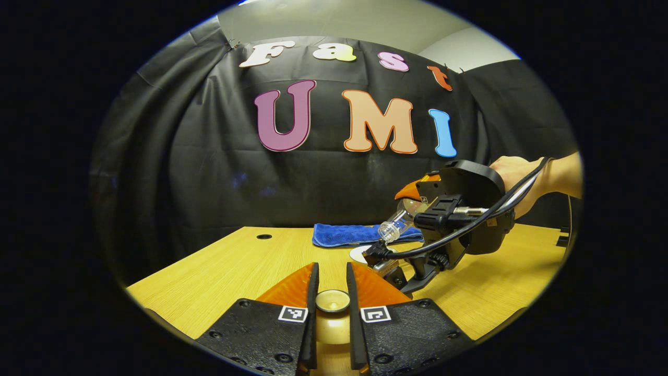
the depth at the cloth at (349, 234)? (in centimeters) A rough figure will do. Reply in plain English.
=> From the lens, the cloth at (349, 234) is about 45 centimeters away.
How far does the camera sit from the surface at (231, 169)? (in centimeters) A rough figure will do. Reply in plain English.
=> From the lens, the surface at (231, 169) is about 60 centimeters away.
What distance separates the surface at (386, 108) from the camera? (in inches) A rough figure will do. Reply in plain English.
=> The range from the camera to the surface at (386, 108) is 25 inches.
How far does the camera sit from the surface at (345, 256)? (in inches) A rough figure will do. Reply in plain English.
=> The distance between the lens and the surface at (345, 256) is 15 inches.
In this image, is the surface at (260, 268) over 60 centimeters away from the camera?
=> Nope
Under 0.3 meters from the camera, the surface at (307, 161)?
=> Nope
